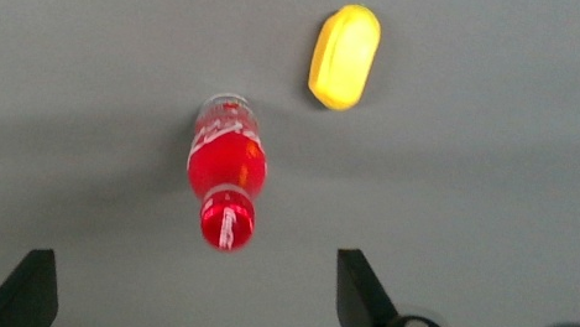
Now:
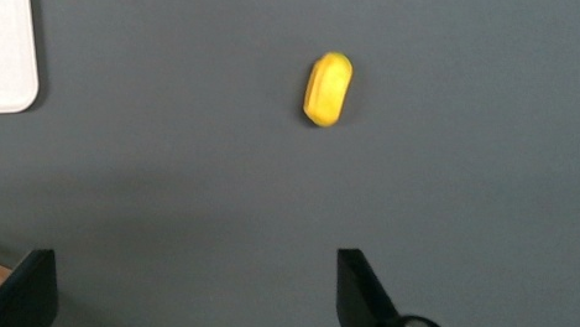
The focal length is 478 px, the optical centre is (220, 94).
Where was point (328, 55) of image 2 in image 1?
[345, 8]
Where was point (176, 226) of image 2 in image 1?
[134, 240]
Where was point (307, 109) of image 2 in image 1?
[314, 86]
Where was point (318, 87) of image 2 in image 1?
[332, 55]
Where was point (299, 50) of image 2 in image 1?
[304, 0]
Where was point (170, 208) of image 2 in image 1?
[125, 218]
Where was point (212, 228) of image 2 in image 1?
[182, 242]
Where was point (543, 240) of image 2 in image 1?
out of view
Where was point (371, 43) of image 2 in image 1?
out of view
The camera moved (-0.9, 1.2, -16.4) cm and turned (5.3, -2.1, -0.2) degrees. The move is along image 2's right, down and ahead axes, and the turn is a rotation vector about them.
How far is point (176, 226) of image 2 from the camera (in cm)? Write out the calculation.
Same point in image 1: (134, 240)
Lens distortion: small
Without the rotation = (134, 240) rotated by (-5.3, 2.1, 0.2) degrees = (149, 289)
Disparity in y = 289 - 226 = 63 px
Pixels from centre = 289 - 94 = 195 px
Depth = (focal length * move down - pixels from centre * move ahead) / disparity = (478 * 1.2 - 195 * (-16.4)) / 63 = (573.6 - (-3198)) / 63 = 3771.6 / 63 = 59.9 cm
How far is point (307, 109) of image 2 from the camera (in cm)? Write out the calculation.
Same point in image 1: (314, 86)
Lens distortion: small
Without the rotation = (314, 86) rotated by (-5.3, 2.1, 0.2) degrees = (333, 131)
Disparity in x = 333 - 307 = 26 px
Pixels from centre = 333 - 220 = 113 px
Depth = (focal length * move right - pixels from centre * move ahead) / disparity = (478 * (-0.9) - 113 * (-16.4)) / 26 = (-430.2 - (-1853.2)) / 26 = 1423 / 26 = 54.7 cm
